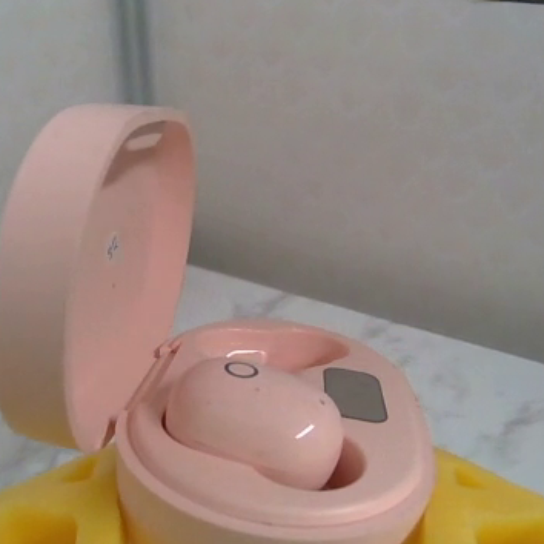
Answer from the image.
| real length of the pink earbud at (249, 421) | 2.1 cm |
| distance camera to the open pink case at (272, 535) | 5.7 cm |
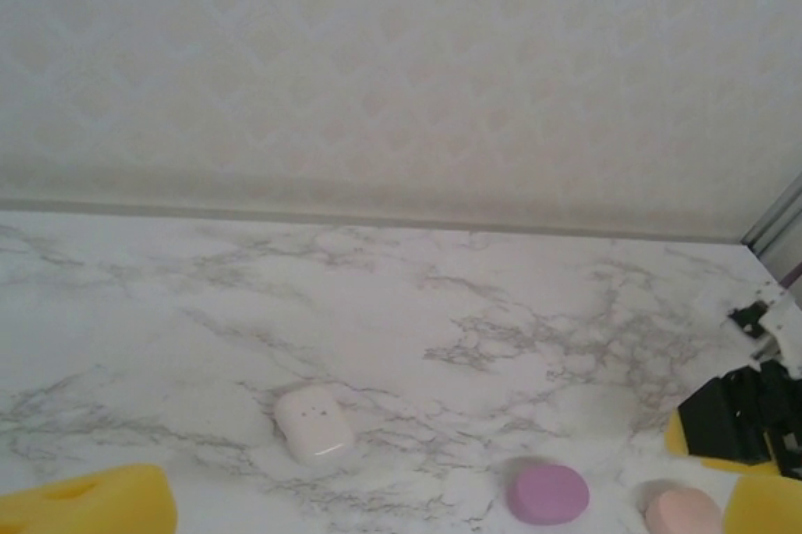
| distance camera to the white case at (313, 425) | 38.0 cm |
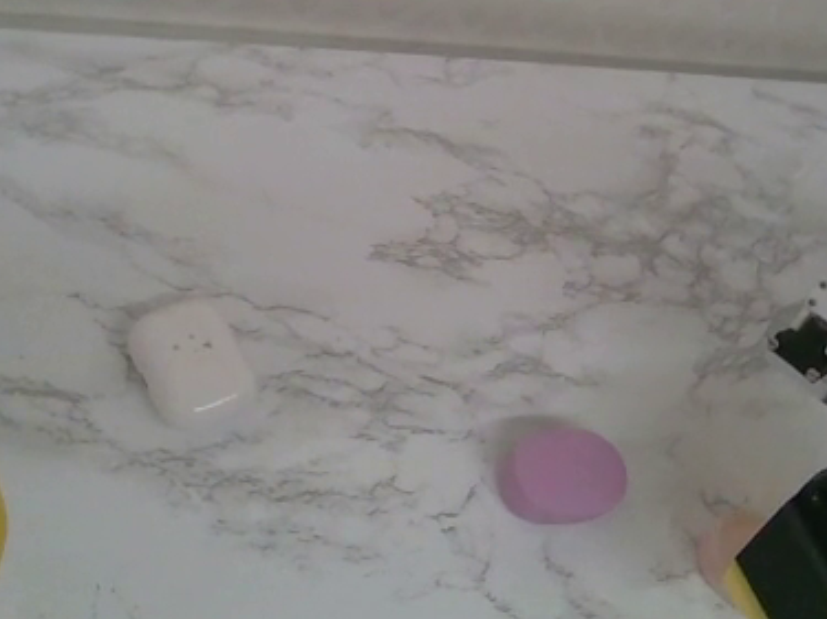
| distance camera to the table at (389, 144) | 53.6 cm |
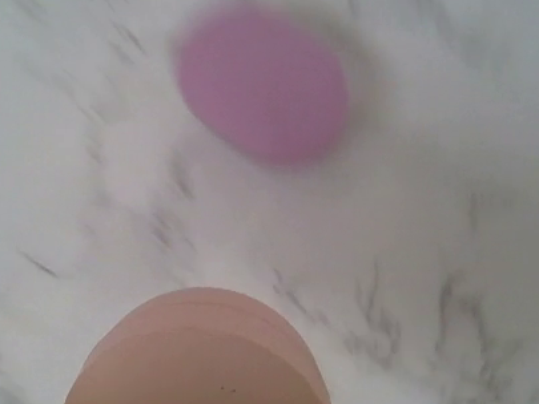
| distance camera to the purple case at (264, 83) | 16.0 cm |
